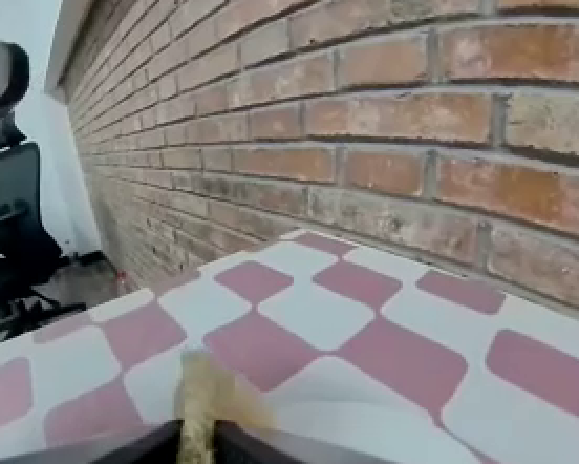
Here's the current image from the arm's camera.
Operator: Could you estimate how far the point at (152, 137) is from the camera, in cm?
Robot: Approximately 87 cm.
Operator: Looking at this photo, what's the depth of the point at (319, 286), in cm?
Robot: Approximately 33 cm.
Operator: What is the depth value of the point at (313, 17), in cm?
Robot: Approximately 39 cm.
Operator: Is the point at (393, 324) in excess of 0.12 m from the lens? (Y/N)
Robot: Y.
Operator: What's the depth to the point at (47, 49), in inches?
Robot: Approximately 48 in.
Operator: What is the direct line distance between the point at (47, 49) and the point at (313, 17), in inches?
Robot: Approximately 65 in.
